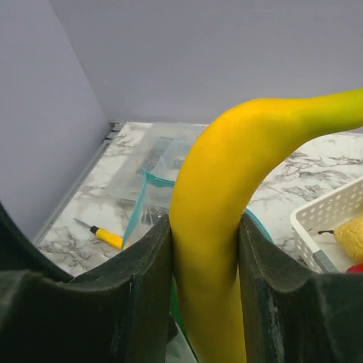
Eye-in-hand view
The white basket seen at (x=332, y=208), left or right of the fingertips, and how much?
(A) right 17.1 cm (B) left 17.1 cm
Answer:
A
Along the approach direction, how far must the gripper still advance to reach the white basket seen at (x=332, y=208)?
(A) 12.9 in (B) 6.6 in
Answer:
B
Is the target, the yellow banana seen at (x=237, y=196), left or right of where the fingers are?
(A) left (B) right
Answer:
B
